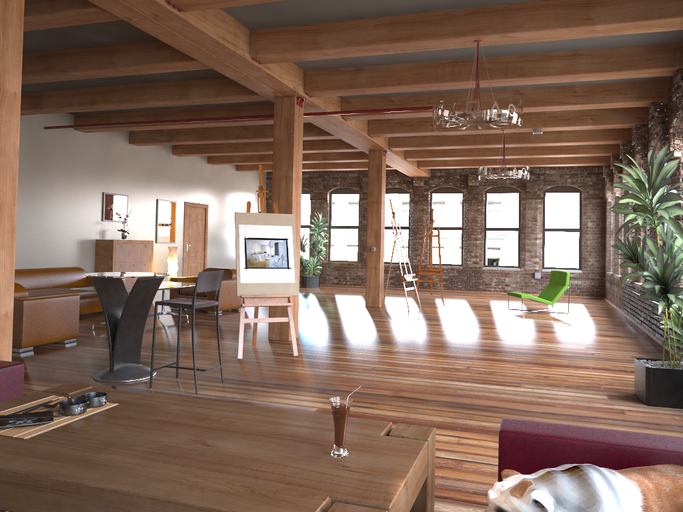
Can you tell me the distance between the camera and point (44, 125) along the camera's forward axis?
975cm

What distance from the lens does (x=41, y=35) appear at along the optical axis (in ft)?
20.7

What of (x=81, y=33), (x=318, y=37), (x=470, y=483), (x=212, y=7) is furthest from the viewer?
(x=81, y=33)

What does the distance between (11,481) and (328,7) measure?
15.2ft

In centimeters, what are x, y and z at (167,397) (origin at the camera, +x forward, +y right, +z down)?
(258, -76, 74)

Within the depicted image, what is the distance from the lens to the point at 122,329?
520cm

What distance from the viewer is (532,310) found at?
38.2ft

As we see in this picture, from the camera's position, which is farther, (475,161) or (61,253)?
(475,161)

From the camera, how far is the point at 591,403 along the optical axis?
4.74m

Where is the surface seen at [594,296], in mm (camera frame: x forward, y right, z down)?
(14784, 6333, 1693)

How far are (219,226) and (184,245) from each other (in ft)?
5.35

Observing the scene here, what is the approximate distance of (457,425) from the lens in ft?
13.4

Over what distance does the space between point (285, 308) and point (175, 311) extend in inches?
143

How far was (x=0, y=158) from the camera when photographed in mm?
3387

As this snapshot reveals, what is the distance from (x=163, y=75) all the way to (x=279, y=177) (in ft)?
6.83

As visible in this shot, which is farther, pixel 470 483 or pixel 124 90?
pixel 124 90

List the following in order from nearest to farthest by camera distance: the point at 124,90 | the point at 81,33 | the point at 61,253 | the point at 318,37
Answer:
the point at 318,37 < the point at 81,33 < the point at 124,90 < the point at 61,253

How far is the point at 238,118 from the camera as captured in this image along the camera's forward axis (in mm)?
8606

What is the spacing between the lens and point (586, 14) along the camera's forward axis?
16.4ft

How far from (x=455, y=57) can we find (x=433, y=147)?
4.64 m

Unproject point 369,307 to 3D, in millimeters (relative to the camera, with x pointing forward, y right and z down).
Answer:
(11479, 551, 1535)

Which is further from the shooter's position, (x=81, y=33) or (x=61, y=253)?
(x=61, y=253)

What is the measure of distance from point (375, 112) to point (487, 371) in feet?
12.4
